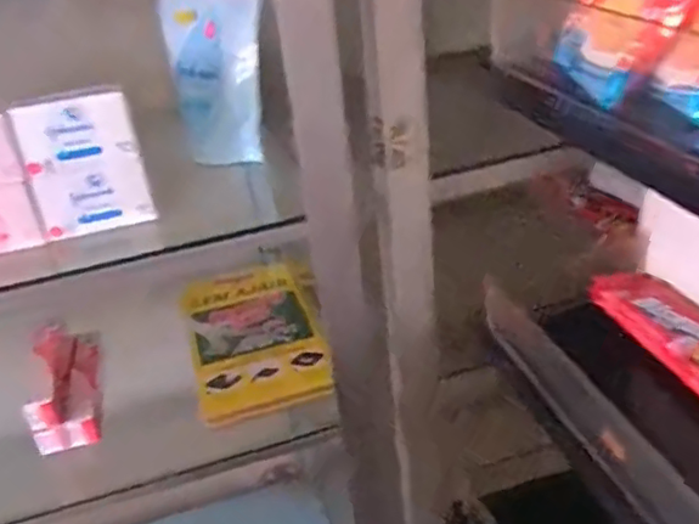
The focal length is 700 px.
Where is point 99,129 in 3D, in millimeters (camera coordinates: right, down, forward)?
(-197, -104, 545)

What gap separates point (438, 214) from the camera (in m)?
0.61

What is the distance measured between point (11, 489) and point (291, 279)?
42.7 cm

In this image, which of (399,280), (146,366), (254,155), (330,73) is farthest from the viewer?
(146,366)

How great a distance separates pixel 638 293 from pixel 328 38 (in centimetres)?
30.6

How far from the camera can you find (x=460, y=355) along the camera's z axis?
0.69 meters

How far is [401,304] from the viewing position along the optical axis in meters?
0.64

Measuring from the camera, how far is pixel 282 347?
2.487 ft

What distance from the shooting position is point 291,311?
0.80 metres

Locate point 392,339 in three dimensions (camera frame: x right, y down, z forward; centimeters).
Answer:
(4.0, 7.3, 65.2)

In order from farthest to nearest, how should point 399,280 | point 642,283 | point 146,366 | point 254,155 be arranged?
point 146,366 → point 254,155 → point 399,280 → point 642,283

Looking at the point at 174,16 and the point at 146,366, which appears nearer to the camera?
the point at 174,16

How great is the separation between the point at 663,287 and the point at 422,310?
0.676 feet

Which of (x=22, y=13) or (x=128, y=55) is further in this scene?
(x=128, y=55)

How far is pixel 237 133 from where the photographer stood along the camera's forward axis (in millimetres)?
676

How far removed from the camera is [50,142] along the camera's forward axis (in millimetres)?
525

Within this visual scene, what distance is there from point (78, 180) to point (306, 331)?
316 mm

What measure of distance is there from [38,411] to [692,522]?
565 millimetres

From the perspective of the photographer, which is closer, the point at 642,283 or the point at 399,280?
the point at 642,283

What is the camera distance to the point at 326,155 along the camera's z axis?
1.707 ft

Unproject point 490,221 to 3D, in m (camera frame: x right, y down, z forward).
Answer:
(0.127, -0.036, 0.630)

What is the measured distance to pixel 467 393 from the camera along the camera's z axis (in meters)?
0.73

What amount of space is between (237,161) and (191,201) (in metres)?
0.54
